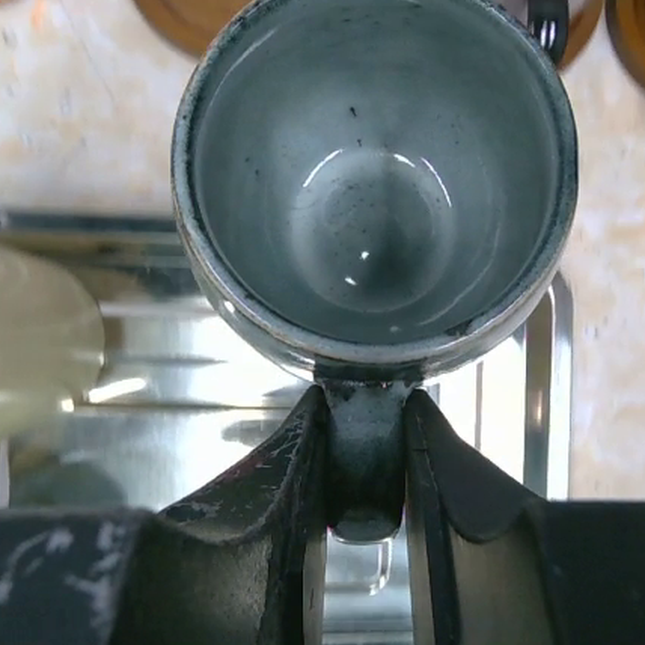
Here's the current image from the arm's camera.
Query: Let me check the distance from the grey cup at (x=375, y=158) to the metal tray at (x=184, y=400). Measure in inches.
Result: I get 6.8 inches.
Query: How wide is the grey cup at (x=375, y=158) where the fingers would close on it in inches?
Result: Just about 3.3 inches.
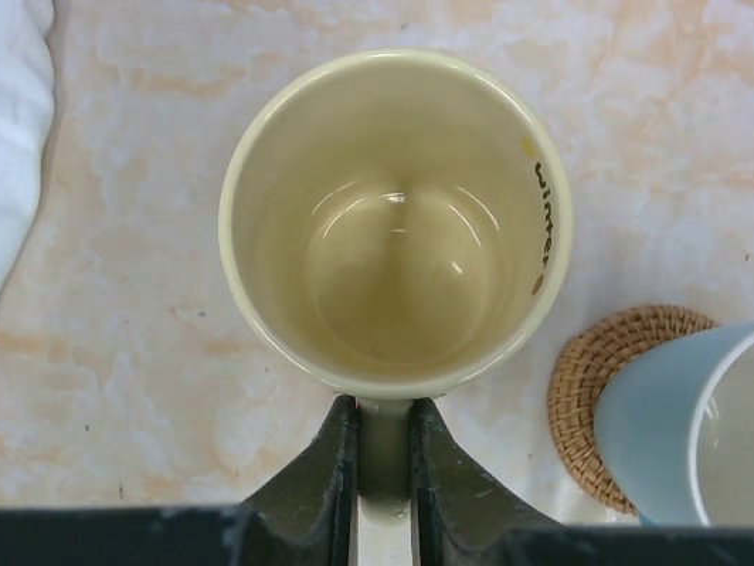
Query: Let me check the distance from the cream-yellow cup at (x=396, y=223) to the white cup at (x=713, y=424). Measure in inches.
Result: I get 7.2 inches.
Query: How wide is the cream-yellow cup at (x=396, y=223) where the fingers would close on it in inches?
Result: Just about 2.9 inches.
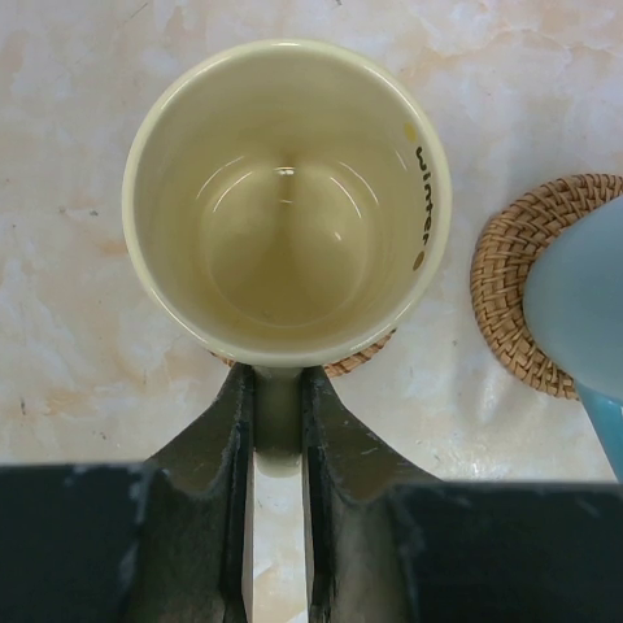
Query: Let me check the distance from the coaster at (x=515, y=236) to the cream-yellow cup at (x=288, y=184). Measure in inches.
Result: I get 4.4 inches.
